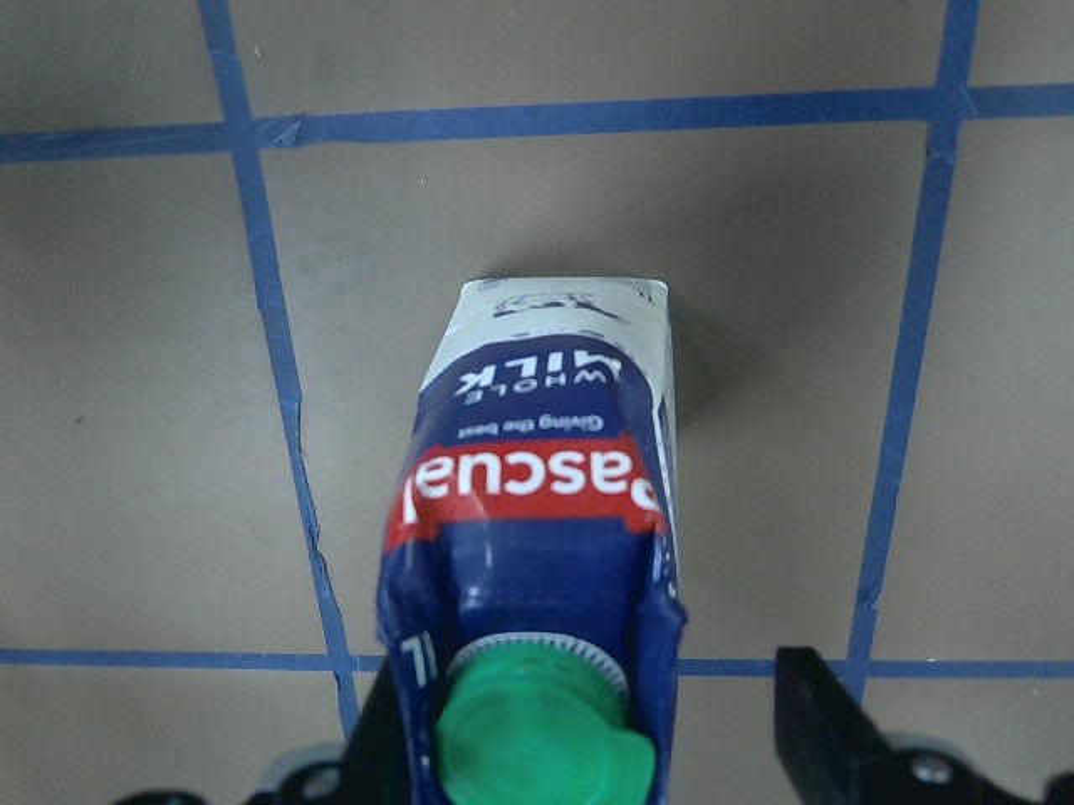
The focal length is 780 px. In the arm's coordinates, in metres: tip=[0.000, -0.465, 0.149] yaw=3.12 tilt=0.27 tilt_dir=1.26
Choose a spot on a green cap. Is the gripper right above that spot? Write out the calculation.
Green cap: at (531, 733)
Spot straight below the gripper: (600, 407)
Error right in the picture ≈ -0.010 m
Error up in the picture ≈ 0.022 m (measured parallel to the ground, though from here the point appears below the landing spot)
Picture right, in the arm's axes = (cos(yaw), sin(yaw)) = (cos(3.12), sin(3.12)) = (-1.000, 0.022)
Picture up, in the arm's axes = (-sin(yaw), cos(yaw)) = (-0.022, -1.000)
Move = error right × picture right + error up × picture up = -0.010 × (-1.000, 0.022) + 0.022 × (-0.022, -1.000) = (0.010, -0.022) m
Goal = tip + move = (0.000, -0.465) + (0.010, -0.022) = (0.010, -0.487) m
Length of the move = √(0.010² + (-0.022)²) = 0.024 m
Lined up (within 0.02 m)? 0.024 ≥ 0.02, so no
